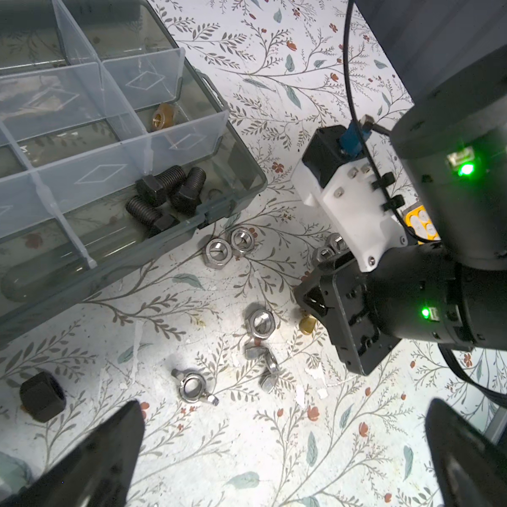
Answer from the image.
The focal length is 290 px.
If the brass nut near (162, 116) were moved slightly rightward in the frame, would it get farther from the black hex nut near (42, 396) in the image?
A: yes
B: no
A
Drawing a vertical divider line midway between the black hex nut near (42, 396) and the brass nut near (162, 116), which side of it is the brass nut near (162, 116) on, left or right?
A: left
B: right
B
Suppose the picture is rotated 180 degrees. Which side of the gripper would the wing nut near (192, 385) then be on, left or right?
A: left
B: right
B
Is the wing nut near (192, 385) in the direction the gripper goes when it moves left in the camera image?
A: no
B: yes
B
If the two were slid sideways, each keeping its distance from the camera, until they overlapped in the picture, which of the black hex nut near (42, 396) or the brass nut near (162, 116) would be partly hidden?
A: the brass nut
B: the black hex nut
A
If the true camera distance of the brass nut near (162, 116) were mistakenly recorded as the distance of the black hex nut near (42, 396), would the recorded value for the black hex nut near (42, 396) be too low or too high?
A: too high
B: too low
A
